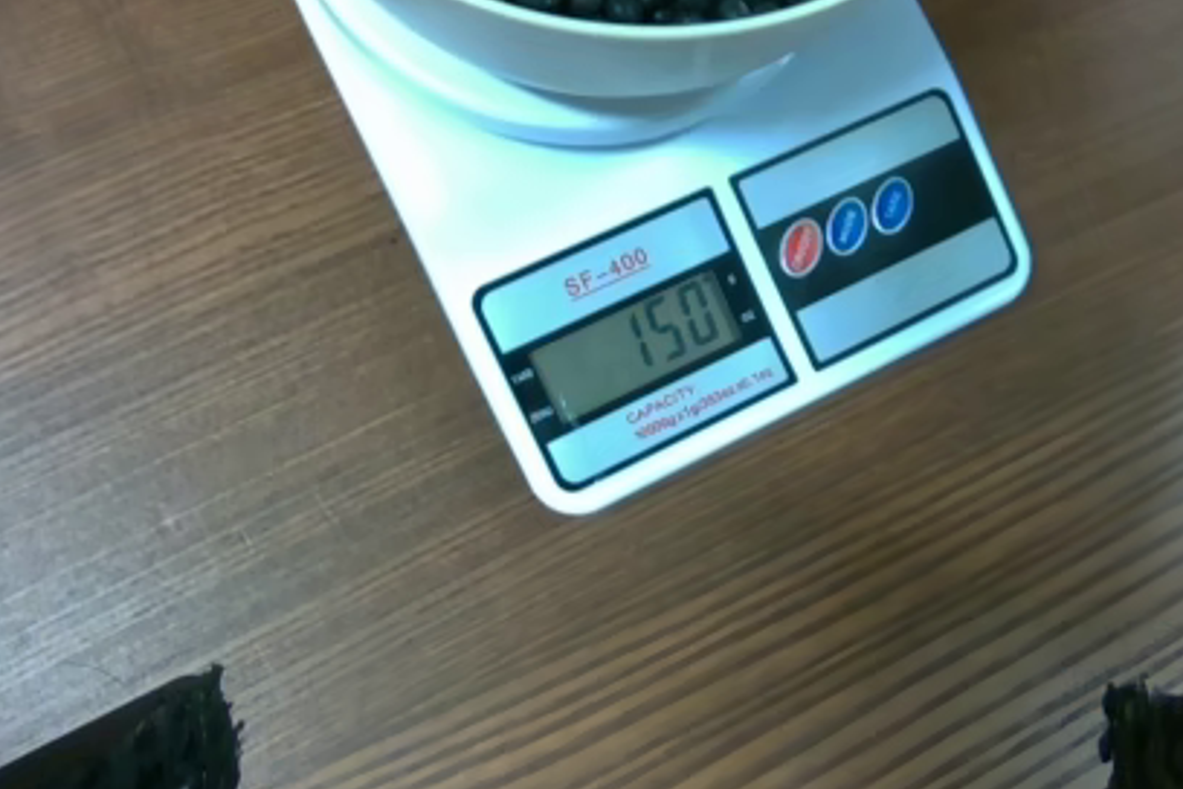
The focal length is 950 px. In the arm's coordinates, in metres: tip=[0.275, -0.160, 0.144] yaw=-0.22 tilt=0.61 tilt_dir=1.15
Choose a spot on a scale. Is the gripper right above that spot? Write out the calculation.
Scale: pixel (752, 285)
Where the gripper would land: (604, 610)
Error right in the picture ≈ 0.035 m
Error up in the picture ≈ 0.085 m
Picture right, in the arm's axes = (cos(yaw), sin(yaw)) = (cos(-0.22), sin(-0.22)) = (0.976, -0.218)
Picture up, in the arm's axes = (-sin(yaw), cos(yaw)) = (0.218, 0.976)
Move = error right × picture right + error up × picture up = 0.035 × (0.976, -0.218) + 0.085 × (0.218, 0.976) = (0.053, 0.075) m
New position = tip + move = (0.275, -0.160) + (0.053, 0.075) = (0.328, -0.085) m
Distance to move = √(0.053² + 0.075²) = 0.092 m
Lined up (within 0.02 m)? 0.092 ≥ 0.02, so no
